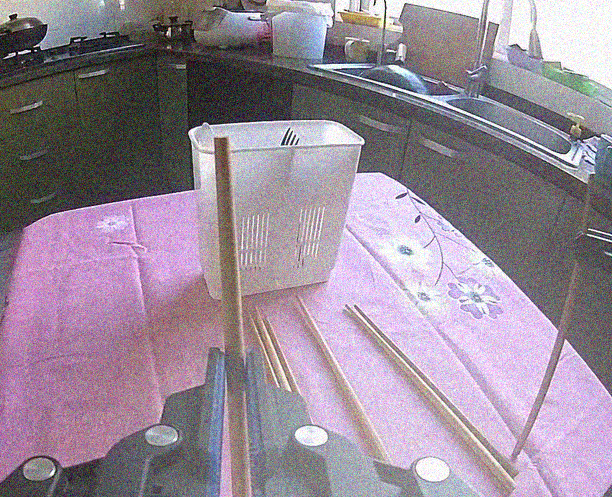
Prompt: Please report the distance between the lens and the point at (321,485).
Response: Approx. 0.068 m

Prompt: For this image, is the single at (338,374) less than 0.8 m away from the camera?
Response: Yes

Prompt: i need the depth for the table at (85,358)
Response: Approx. 0.288 m

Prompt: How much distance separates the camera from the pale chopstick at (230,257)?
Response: Approx. 0.127 m

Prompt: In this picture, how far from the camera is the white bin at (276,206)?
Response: Approx. 0.328 m

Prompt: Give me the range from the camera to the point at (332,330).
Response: Approx. 0.360 m

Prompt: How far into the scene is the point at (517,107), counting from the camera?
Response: Approx. 1.119 m

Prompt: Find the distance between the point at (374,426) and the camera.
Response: Approx. 0.281 m

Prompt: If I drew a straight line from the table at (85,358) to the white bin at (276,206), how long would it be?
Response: Approx. 0.213 m

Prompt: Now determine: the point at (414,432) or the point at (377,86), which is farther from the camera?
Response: The point at (377,86)

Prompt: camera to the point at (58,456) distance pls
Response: Approx. 0.210 m

